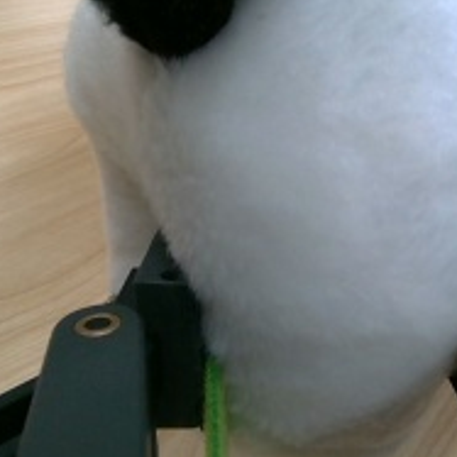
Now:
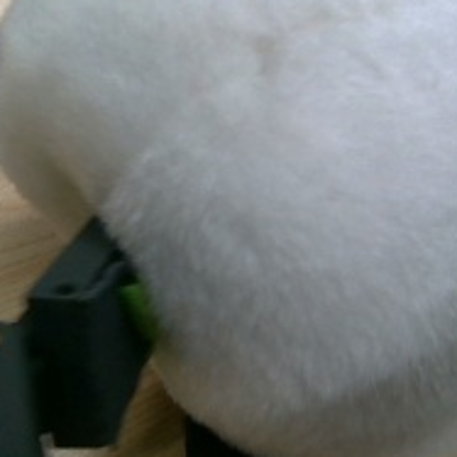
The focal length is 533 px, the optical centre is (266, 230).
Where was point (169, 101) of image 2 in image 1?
moved
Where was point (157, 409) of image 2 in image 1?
out of view
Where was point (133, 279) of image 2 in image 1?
moved
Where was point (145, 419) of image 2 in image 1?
out of view
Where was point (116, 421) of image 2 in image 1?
on the gripper
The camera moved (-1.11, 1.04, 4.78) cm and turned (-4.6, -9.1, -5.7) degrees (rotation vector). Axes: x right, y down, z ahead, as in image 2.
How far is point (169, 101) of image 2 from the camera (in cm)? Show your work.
Match in image 1: it moved, so can't triangulate
Depth ≈ 7.5 cm
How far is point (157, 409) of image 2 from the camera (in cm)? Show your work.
Match in image 1: out of view, so can't triangulate
Depth ≈ 13.8 cm
